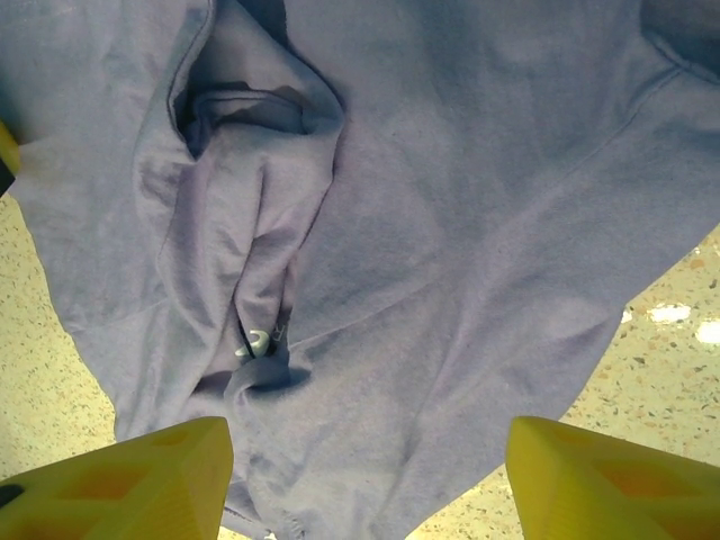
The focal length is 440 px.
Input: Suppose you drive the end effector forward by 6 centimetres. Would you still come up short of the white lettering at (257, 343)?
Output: Yep.
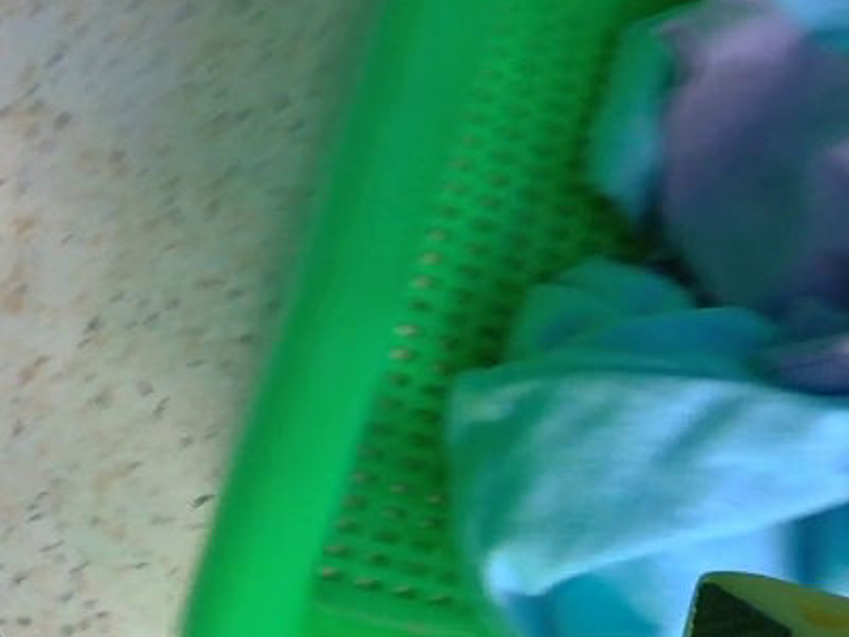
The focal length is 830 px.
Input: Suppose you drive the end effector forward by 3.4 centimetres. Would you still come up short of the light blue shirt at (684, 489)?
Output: Yep.
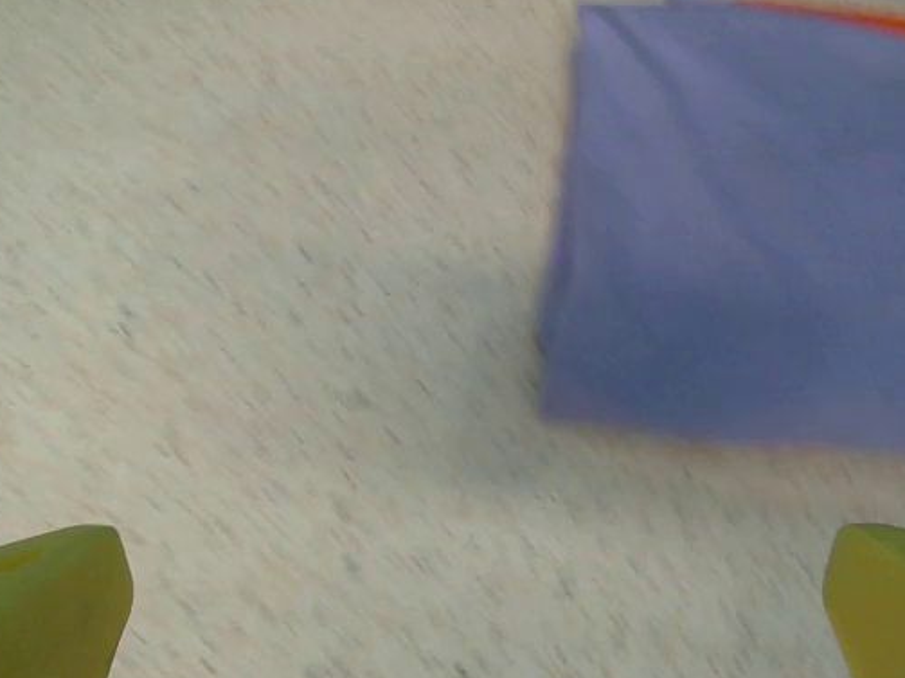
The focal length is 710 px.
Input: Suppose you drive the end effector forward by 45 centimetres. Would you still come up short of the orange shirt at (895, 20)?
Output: Nope.
